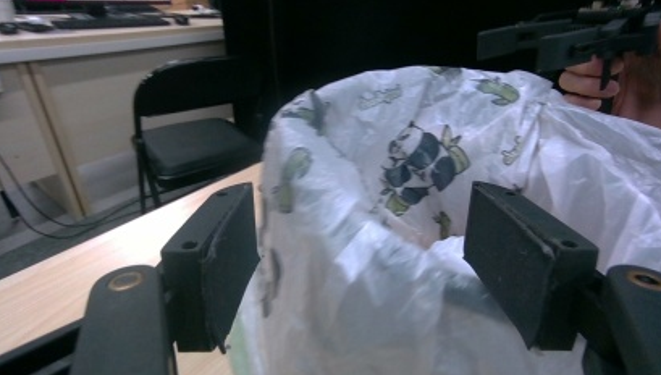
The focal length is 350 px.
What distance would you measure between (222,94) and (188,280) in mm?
1167

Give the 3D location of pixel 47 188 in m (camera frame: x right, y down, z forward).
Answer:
(-1.288, 0.004, 1.575)

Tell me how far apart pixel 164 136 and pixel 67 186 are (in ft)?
1.73

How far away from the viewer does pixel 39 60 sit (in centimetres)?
119.1

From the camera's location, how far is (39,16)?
54.76 inches

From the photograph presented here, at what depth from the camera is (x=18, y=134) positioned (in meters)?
1.24

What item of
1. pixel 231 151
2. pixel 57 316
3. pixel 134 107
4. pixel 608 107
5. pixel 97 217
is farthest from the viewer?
pixel 97 217

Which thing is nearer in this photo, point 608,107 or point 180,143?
point 608,107

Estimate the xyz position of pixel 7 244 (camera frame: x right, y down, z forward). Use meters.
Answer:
(-1.282, 0.228, 1.375)

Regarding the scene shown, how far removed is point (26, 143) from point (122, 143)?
343 millimetres

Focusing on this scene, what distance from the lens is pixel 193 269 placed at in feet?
0.23

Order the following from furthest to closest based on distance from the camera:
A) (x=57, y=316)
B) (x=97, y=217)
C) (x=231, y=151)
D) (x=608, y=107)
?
(x=97, y=217) > (x=231, y=151) > (x=57, y=316) > (x=608, y=107)

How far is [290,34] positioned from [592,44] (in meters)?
1.52

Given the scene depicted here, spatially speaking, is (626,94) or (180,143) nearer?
(626,94)

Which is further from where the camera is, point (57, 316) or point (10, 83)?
point (10, 83)

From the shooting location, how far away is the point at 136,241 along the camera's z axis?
503 millimetres

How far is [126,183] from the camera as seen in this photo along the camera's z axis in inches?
69.84

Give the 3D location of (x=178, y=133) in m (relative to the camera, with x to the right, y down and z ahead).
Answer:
(-0.582, -0.207, 1.334)

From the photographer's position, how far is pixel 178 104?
1.06 m

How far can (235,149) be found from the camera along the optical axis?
4.164ft

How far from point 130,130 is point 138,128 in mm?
598

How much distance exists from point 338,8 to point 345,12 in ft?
0.11

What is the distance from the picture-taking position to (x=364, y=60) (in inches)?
56.68
